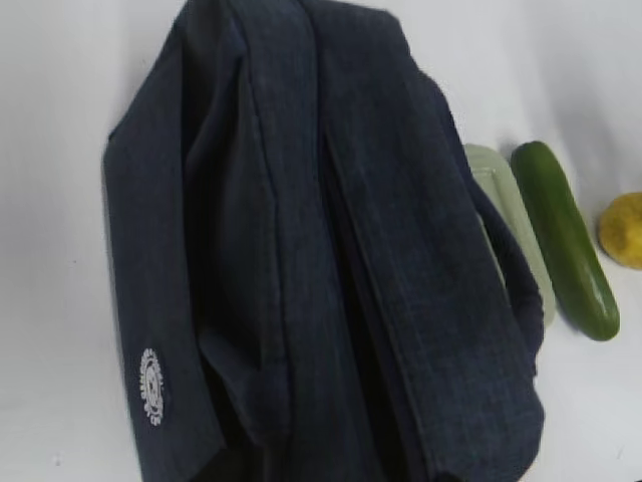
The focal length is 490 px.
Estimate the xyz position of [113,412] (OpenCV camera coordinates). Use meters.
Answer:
(-0.132, 0.119, 0.316)

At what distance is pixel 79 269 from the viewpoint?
33.3 cm

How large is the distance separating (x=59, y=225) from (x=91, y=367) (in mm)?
97

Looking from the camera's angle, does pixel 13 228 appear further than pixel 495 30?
No

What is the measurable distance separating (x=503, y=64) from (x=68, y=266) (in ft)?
1.447

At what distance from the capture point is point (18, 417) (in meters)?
0.298

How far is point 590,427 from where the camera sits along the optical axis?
42.9 cm

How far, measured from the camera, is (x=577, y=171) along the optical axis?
50.7cm

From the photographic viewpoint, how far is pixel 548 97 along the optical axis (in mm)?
520

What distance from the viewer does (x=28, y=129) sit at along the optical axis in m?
0.349

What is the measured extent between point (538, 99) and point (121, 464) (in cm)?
49.0

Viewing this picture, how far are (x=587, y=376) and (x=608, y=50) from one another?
372 millimetres

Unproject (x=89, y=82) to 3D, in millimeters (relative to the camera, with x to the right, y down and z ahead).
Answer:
(-174, -107, 376)

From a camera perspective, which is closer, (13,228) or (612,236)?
(13,228)

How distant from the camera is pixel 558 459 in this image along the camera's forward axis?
410 mm

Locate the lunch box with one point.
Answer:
(507,211)

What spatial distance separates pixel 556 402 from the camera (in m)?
0.424
